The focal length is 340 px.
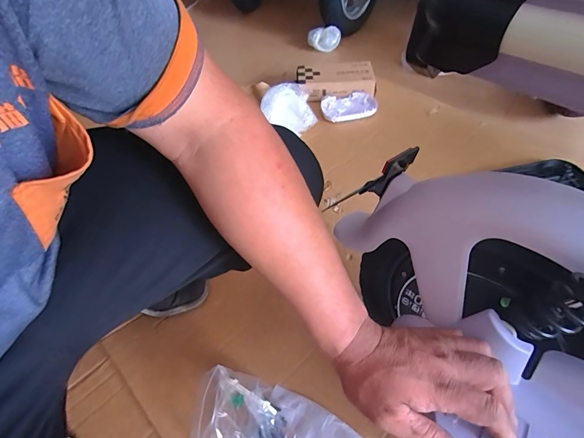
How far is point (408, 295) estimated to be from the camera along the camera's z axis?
48.1 centimetres

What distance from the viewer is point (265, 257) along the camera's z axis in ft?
1.03

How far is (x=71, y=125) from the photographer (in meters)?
0.26

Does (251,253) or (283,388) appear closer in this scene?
(251,253)

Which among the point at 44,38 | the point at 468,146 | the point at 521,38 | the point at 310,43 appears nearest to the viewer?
the point at 44,38

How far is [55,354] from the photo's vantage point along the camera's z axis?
0.31 meters

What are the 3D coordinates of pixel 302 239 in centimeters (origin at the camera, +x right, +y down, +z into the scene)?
(1.0, 1.9, 31.3)

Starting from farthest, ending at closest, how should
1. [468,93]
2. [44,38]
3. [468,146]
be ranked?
[468,93], [468,146], [44,38]

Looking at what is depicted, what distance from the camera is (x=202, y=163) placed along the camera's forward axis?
0.30 m

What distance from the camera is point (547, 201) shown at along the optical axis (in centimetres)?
33.2

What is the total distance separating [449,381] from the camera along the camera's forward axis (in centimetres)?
29.1

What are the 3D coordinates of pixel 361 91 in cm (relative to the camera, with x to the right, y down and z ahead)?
(22.1, -40.2, 107.9)

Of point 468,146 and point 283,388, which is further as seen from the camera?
point 468,146

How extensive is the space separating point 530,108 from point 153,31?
3.972 feet

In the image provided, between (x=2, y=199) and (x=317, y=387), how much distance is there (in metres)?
0.52

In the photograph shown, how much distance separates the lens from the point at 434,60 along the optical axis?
0.998ft

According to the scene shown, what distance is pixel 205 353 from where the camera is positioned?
610 millimetres

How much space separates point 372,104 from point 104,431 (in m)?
1.00

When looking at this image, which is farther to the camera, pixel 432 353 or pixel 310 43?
pixel 310 43

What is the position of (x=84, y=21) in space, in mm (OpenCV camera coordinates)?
(-123, -117, 207)

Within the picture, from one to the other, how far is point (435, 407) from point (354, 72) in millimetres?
1040

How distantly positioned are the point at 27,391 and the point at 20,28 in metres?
0.27

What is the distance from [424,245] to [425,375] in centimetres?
16.2
